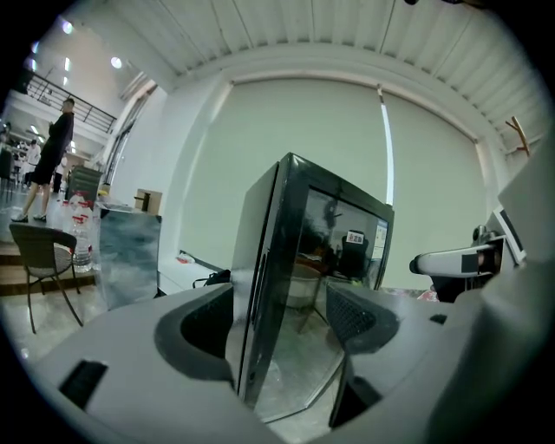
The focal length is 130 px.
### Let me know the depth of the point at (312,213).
About 20.0 centimeters

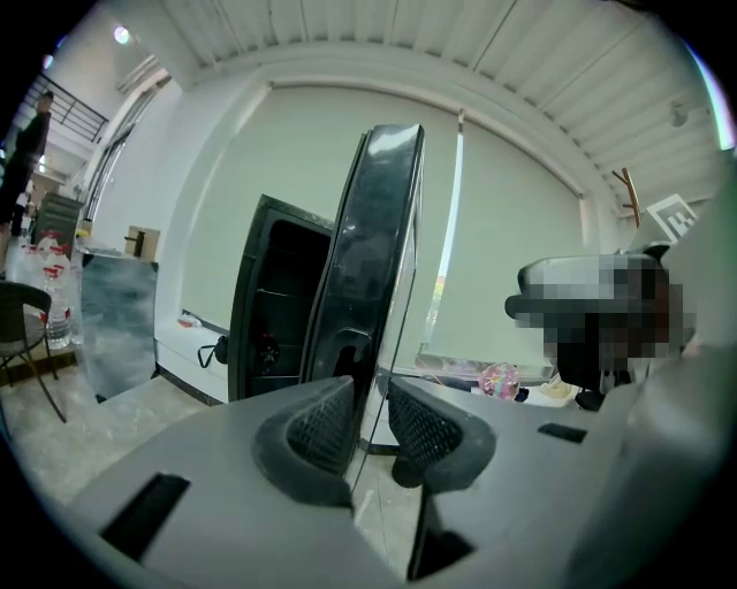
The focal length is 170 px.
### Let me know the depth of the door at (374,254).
About 10.4 centimeters

